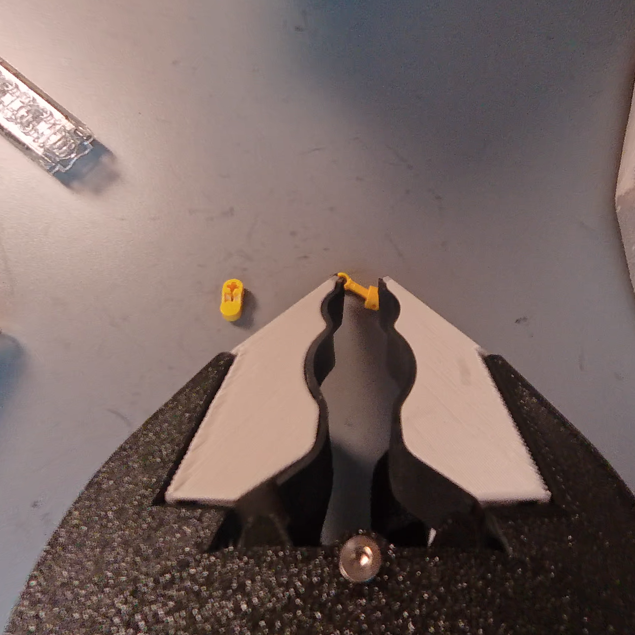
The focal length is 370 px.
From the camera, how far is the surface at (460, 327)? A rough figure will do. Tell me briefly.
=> Its depth is about 16 cm.
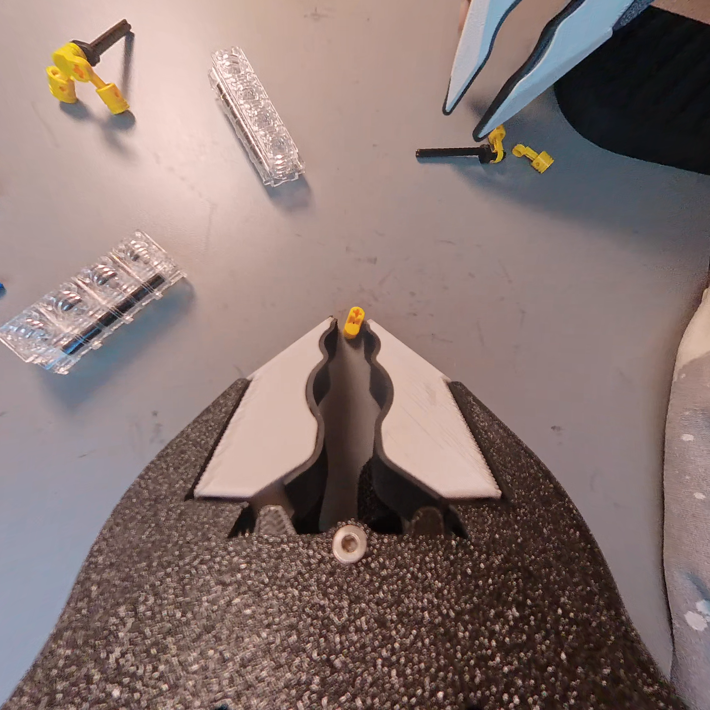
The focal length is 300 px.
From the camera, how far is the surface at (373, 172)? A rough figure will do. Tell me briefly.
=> Its depth is about 18 cm.
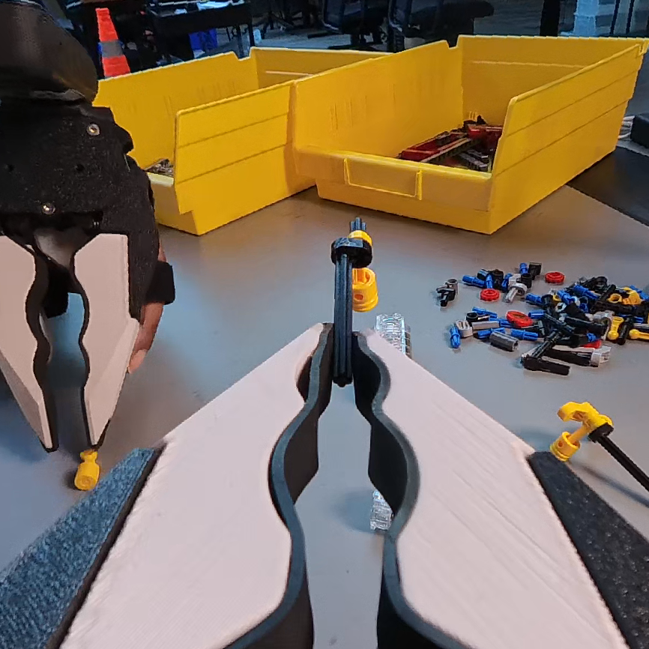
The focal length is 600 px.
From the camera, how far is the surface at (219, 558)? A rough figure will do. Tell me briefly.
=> Its depth is about 8 cm.
